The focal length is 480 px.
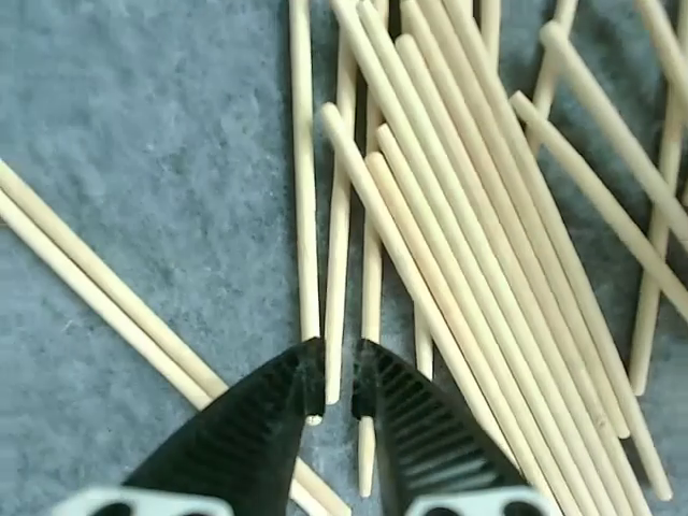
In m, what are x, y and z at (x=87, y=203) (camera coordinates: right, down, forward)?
(-0.079, -0.016, 0.144)

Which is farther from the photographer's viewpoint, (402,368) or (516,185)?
(516,185)

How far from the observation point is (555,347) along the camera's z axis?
159 millimetres

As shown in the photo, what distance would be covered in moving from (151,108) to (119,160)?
18 millimetres

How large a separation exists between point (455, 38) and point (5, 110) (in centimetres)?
13.1

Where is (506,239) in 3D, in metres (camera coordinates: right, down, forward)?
(0.047, -0.006, 0.153)

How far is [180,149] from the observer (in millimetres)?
144

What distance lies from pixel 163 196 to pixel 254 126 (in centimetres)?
3.4

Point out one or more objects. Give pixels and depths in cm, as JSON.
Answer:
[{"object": "loose wooden chopsticks", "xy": [462, 215], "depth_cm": 15.0}]

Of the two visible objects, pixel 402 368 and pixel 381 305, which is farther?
pixel 381 305

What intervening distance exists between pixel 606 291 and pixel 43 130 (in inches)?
7.15

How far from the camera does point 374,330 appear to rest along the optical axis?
6.14 inches

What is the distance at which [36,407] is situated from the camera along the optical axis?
153mm

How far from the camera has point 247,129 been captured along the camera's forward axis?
145mm

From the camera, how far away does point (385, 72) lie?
14.0 centimetres

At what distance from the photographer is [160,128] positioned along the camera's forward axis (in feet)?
0.47

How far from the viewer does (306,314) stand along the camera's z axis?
15.3 centimetres

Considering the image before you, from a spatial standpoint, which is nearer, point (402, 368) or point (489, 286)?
point (402, 368)
